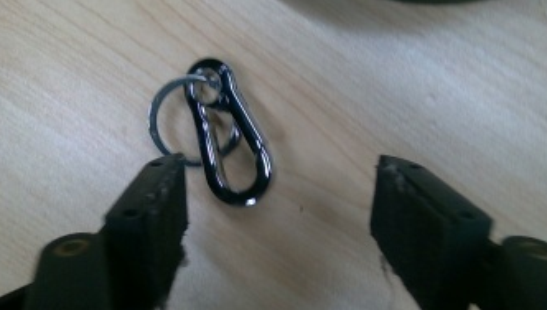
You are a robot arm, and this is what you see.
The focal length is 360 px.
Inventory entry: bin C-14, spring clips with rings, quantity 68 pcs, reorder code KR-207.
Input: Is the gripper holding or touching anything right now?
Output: No, its fingers are apart with nothing held between them.
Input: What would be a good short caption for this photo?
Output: Clip and ring between open gripper fingers
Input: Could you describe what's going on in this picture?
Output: A shiny dark carabiner-style clip with a metal split ring lies on a pale wood-grain surface. Two black gripper fingers reach in from the lower left and lower right, and part of a dark object shows at the top edge.
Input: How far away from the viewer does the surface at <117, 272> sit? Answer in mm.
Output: About 69 millimetres.
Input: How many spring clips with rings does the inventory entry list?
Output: The entry lists 68 pcs.
